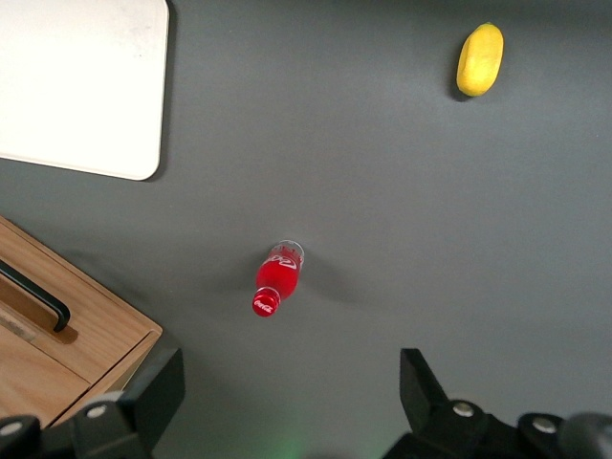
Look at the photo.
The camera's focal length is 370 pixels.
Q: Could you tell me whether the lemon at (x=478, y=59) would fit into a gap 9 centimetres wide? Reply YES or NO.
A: YES.
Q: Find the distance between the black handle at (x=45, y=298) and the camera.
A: 47.3 centimetres.
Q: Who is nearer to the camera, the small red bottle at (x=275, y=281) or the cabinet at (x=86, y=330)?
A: Pretty sure it's the small red bottle.
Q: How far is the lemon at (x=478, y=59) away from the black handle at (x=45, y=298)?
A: Best guess: 63.6 centimetres.
